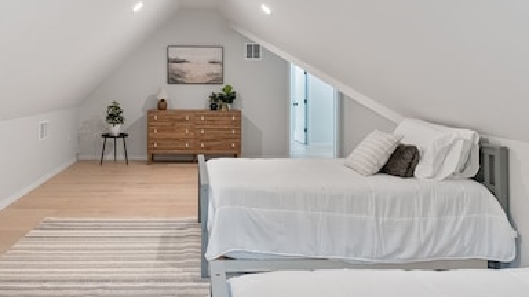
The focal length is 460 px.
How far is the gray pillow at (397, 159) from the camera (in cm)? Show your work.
Opposite edges: (407, 144), (395, 176)
Physical size: about 23.4 cm
Size in pixels = sqrt((407 - 395)^2 + (176 - 144)^2) = 34 px
Distance = focal length * physical size / size in pixels = 460 * 23.4 / 34 = 316.6 cm
